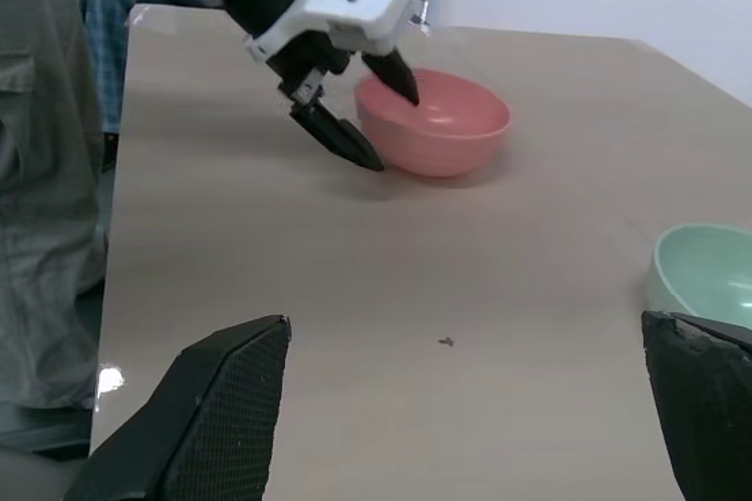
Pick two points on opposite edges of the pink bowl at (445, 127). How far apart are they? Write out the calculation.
True size: about 11.6 cm
Edge pixels: (356, 105), (501, 141)
Size in the image = sqrt((501 - 356)^2 + (141 - 105)^2) = 149 px
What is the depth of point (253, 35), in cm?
33.0
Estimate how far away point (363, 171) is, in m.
0.426
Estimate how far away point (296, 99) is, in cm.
36.8
